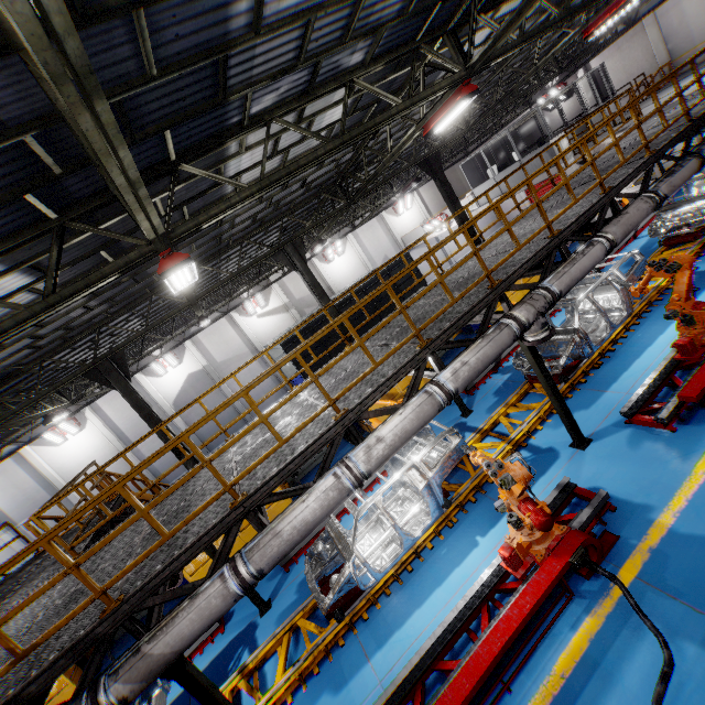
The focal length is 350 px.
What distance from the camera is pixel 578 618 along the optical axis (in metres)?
5.26

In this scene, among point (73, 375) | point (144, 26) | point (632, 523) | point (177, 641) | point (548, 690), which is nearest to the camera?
point (144, 26)

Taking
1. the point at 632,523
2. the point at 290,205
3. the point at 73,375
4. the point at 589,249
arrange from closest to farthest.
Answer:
1. the point at 632,523
2. the point at 589,249
3. the point at 73,375
4. the point at 290,205

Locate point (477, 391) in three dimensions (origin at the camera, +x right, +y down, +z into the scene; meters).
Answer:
(4.38, 1.37, 12.34)

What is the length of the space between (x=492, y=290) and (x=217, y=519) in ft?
20.4

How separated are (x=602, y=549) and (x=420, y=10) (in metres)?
9.90

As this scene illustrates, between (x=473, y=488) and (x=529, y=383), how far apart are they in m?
3.92

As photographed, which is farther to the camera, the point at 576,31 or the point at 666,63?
the point at 666,63

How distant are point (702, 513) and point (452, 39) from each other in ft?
33.3

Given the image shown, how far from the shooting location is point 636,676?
4.43 metres

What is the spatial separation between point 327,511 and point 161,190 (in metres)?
6.41

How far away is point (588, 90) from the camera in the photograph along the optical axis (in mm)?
24906

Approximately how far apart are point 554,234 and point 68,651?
1057 cm

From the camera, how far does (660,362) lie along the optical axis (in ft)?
26.4

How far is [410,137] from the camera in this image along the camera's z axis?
1027 centimetres

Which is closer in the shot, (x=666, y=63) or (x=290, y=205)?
(x=290, y=205)

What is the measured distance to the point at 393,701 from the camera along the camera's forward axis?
5512 millimetres

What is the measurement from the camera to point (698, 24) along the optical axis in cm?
1955

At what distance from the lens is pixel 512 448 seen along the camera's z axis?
877 cm

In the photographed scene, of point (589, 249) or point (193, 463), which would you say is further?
point (193, 463)

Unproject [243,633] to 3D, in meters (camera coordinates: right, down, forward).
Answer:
(-2.77, 7.17, 8.98)

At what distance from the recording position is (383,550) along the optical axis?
8141mm

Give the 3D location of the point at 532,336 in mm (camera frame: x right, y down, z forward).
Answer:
(3457, -307, 6766)
